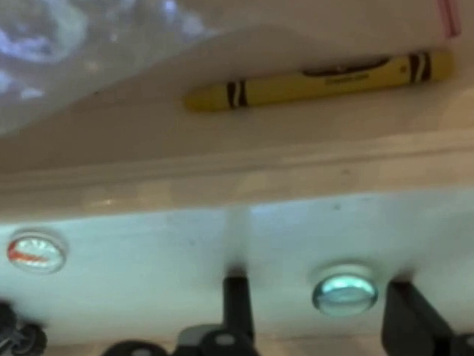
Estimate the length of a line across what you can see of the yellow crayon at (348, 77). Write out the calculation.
Real size ≈ 9.1 cm
Endpoints: (182, 102), (454, 62)
Size in pixels = sqrt((454 - 182)^2 + (102 - 62)^2) = 275 px
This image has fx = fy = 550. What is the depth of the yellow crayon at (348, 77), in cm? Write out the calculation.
Depth = focal length * real size / size in pixels = 550 * 9.1 / 275 = 18.2 cm
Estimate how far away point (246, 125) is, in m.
0.19
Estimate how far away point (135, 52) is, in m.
0.10
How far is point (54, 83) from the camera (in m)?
0.10
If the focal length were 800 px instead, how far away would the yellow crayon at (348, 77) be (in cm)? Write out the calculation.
Depth = focal length * real size / size in pixels = 800 * 9.1 / 275 = 26.5 cm
